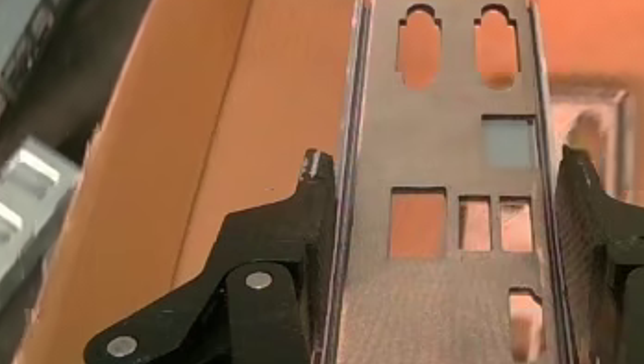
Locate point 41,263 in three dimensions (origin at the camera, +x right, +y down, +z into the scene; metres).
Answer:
(-0.109, 0.032, 0.331)

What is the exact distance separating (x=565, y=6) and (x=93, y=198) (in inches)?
5.67

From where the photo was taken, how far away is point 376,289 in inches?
6.04

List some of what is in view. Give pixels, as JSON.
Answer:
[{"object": "held plate", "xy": [452, 270]}]

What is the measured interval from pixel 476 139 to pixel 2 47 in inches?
10.48

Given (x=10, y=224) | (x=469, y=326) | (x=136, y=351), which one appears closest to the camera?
(x=136, y=351)

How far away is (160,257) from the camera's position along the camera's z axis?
23.1 centimetres

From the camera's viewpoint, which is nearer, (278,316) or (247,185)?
(278,316)

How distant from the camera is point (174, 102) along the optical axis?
237 millimetres

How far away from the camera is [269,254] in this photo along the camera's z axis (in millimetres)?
131

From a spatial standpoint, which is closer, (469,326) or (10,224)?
(469,326)

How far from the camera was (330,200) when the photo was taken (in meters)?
0.155

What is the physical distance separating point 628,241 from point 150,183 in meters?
0.140

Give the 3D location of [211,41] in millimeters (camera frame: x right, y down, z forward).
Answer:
(-33, -43, 252)

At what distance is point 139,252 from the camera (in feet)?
0.733

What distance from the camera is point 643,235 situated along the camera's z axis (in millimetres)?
127

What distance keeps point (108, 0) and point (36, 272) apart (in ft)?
0.457

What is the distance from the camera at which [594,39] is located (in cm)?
22.7
